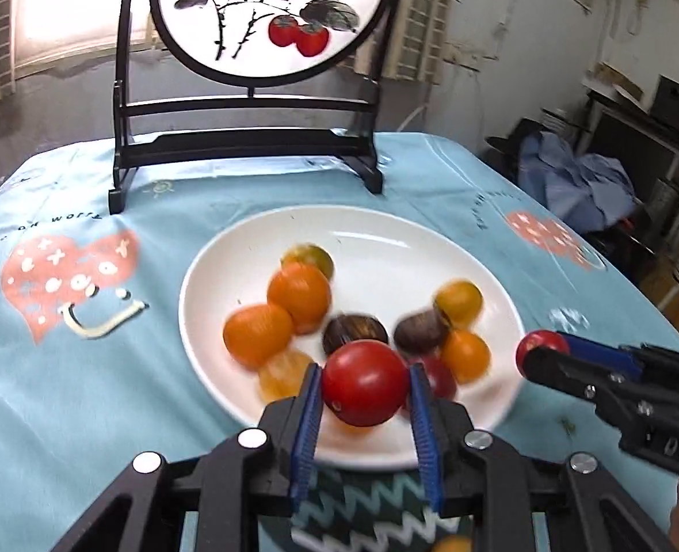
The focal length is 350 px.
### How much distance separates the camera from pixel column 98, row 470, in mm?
approx. 144mm

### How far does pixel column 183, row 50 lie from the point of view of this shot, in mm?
approx. 345mm

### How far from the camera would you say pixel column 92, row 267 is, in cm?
approx. 26.4cm

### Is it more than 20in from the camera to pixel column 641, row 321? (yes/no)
no

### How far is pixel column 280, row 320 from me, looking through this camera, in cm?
approx. 20.7cm

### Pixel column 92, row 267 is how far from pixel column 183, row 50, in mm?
approx. 284mm

